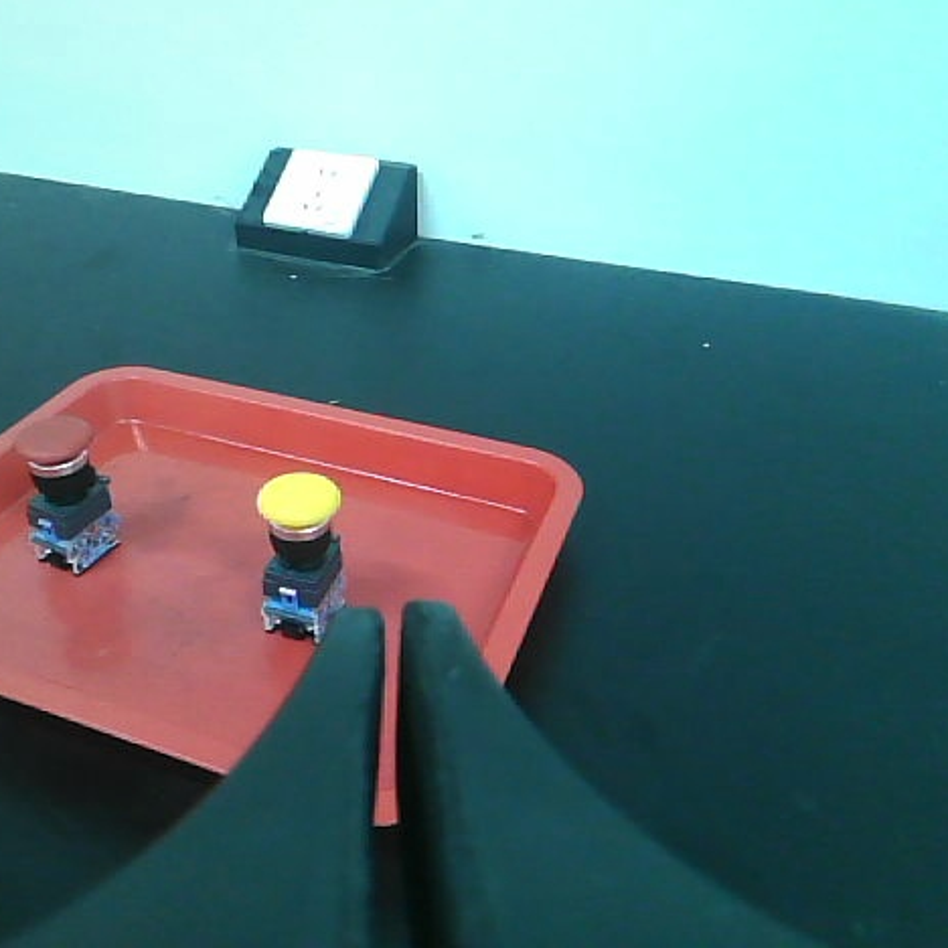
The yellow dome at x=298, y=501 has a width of 1.5 inches.
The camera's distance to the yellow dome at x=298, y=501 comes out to 17.8 inches.
